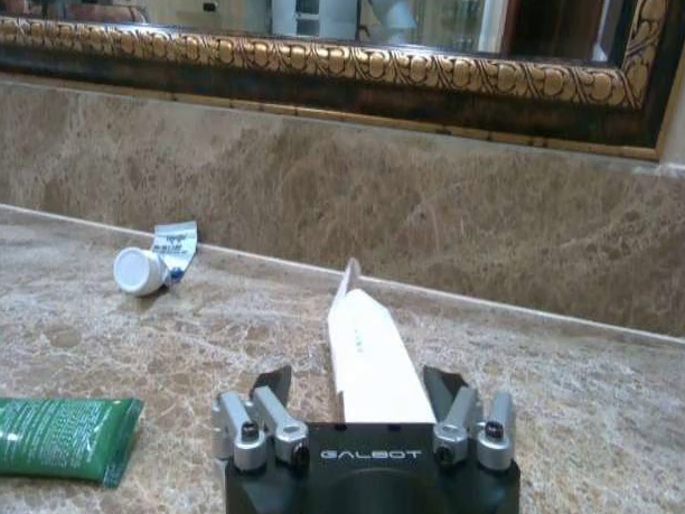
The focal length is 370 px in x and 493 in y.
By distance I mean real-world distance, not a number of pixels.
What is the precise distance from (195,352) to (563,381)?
0.934 feet

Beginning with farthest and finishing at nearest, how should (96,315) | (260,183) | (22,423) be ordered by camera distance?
(260,183), (96,315), (22,423)

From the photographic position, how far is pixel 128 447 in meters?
0.193

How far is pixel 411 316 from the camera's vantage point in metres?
0.349

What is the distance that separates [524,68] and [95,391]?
0.382 m

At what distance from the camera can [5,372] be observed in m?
0.231

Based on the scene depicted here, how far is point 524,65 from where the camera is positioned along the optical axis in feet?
1.067

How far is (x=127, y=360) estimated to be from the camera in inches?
9.93

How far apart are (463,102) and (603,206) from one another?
153 millimetres

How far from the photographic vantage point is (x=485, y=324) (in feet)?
1.144

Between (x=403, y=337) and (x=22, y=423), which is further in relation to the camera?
(x=403, y=337)

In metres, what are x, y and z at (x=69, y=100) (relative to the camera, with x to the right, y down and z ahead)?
(-0.331, -0.143, 0.439)

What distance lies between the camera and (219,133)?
40.9cm

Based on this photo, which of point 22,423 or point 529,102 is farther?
point 529,102

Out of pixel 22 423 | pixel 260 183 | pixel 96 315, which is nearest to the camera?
pixel 22 423

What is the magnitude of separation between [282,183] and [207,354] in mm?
183

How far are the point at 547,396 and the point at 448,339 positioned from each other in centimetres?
8.2

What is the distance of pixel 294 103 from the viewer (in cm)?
38.7

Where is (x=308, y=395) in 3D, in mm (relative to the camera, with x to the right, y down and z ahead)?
(-23, 70, 244)

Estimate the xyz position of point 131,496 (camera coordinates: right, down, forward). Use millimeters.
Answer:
(-100, 85, 170)

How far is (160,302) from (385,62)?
264 millimetres

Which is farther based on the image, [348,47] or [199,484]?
[348,47]

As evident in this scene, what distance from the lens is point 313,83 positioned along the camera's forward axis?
372 mm
